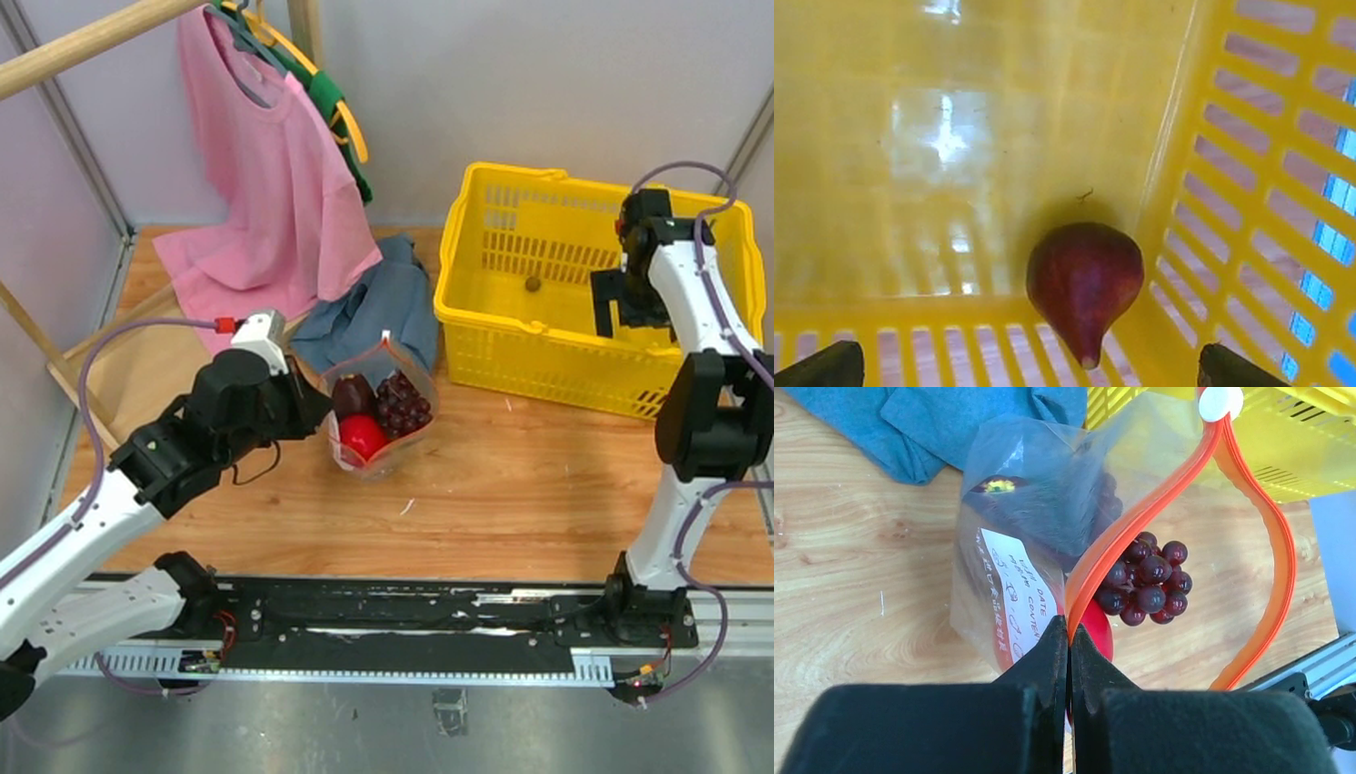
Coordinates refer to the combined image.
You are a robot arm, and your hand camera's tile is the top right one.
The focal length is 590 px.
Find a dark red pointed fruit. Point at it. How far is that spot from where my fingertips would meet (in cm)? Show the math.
Where the fingertips would meet: at (1028, 359), depth ~ 14.9 cm
Dark red pointed fruit: at (1084, 283), depth ~ 23.9 cm
Ahead = object depth - fingertip depth = 23.9 - 14.9 = 9.0 cm
Right of the fingertips ~ 1.9 cm
Down from the fingertips ~ -1.9 cm
Straight-line distance = sqrt(ahead**2 + right**2 + down**2) = sqrt(9.0**2 + 1.9**2 + (-1.9)**2) = 9.4 cm
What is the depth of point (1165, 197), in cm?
26.3
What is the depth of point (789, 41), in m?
0.197
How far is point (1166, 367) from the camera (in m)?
0.262
